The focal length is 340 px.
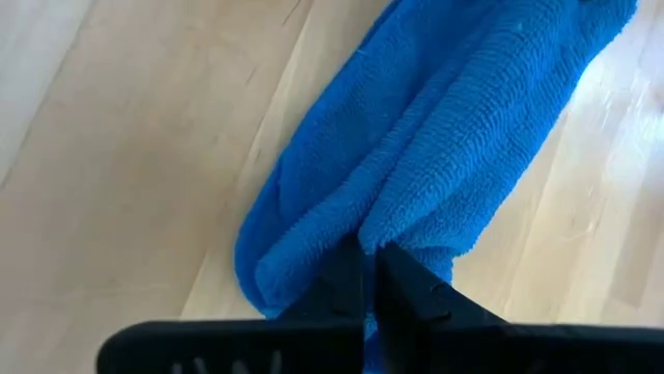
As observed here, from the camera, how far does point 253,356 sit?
36mm

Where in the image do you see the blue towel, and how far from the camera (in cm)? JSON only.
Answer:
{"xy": [365, 238], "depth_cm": 9.5}

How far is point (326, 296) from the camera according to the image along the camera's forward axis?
6.4 centimetres

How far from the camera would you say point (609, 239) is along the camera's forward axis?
0.514 feet

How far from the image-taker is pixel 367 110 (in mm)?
107

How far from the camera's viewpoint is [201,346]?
0.115 ft

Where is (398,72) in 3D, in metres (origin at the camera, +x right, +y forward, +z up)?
(0.021, 0.109, 0.038)

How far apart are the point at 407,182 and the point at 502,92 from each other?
1.56 inches

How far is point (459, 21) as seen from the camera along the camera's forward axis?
0.108 meters

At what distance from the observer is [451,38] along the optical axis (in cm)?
10.9

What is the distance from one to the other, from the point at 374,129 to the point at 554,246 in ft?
0.314

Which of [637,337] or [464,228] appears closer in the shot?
[637,337]

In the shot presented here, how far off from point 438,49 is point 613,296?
15.7cm

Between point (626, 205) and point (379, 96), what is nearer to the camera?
point (379, 96)

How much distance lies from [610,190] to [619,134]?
0.025m

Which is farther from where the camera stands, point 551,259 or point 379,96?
point 551,259

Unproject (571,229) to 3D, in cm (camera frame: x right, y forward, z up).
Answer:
(10.1, 14.2, -1.6)

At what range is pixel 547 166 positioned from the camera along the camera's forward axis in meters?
0.130
